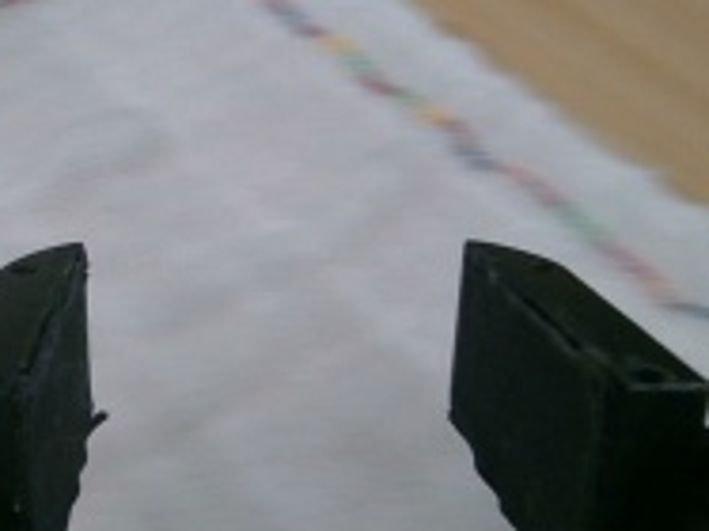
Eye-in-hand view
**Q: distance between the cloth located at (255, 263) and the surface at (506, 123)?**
About 8.9 centimeters

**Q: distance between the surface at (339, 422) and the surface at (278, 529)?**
About 2.7 centimeters

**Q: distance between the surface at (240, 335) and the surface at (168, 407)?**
About 2.4 centimeters

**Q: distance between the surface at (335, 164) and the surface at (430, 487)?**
About 8.8 centimeters

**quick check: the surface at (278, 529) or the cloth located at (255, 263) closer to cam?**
The surface at (278, 529)

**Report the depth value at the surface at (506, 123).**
About 24.5 centimeters

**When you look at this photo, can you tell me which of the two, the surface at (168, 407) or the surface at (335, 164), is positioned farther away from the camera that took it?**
The surface at (335, 164)

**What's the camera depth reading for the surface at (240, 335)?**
About 18.8 centimeters

